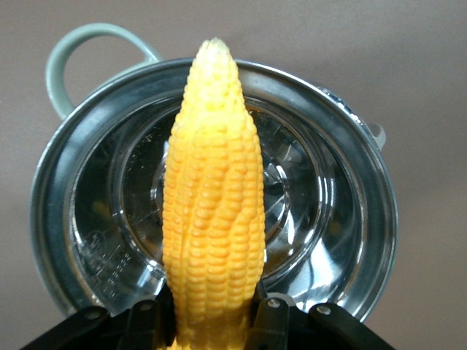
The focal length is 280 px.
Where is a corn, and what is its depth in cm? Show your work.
Pixel: (216, 197)
Opposite edges: (163, 194), (263, 194)
Size in the image = 263 - 163 = 100 px
Actual size: about 4.0 cm
Depth = focal length * actual size / size in the image = 280 * 4.0 / 100 = 11.2 cm
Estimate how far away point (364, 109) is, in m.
0.280
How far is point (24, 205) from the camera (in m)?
0.312
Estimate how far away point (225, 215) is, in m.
0.106
